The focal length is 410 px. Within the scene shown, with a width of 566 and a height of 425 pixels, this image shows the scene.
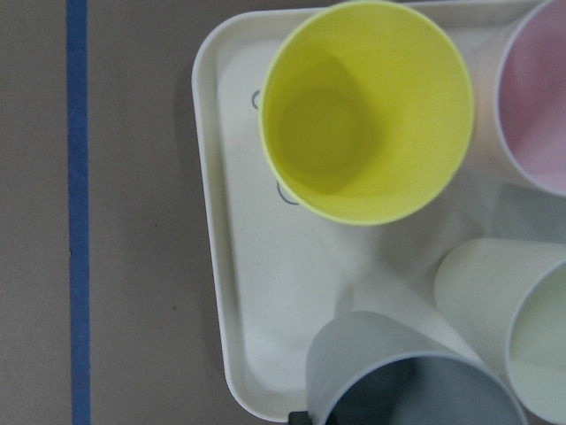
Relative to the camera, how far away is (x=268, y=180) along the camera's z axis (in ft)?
0.790

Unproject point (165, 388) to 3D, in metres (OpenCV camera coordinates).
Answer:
(-0.070, 0.104, 0.246)

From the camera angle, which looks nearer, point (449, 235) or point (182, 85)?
point (182, 85)

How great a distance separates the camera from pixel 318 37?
172mm

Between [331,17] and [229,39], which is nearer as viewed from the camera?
[331,17]

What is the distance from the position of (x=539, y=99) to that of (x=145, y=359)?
0.270 m

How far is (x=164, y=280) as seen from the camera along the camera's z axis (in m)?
0.239

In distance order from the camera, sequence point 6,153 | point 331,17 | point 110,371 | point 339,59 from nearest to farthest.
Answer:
point 331,17, point 339,59, point 6,153, point 110,371

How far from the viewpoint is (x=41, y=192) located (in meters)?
0.223

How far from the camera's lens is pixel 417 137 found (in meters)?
0.191

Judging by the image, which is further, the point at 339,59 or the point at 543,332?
the point at 543,332

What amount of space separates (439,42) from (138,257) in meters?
0.186

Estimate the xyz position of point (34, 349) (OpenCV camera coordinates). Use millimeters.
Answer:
(-142, 76, 233)

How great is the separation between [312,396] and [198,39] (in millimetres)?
192

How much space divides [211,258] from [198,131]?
0.073 m

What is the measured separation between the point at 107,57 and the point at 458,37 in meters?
0.202

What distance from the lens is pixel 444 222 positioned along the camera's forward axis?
0.850 feet

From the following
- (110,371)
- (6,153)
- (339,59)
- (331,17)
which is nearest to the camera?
(331,17)

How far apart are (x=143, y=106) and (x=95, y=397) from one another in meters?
0.170

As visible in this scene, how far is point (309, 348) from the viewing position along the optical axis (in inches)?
9.89

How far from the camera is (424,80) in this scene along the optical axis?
17.8cm

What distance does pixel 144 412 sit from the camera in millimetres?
245

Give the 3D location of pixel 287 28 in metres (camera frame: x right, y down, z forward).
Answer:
(0.002, -0.103, 0.228)
